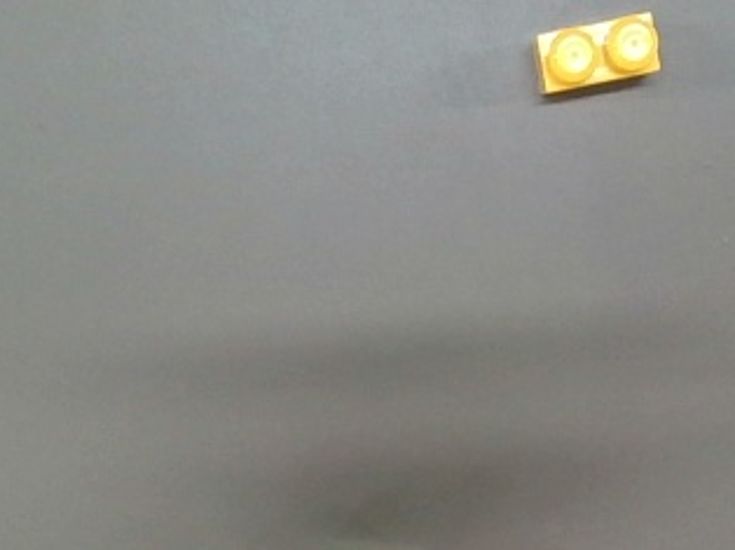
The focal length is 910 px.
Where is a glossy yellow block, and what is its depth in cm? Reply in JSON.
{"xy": [619, 47], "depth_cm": 47.9}
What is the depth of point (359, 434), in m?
0.56
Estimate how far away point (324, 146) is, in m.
0.52
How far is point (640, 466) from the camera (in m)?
0.57
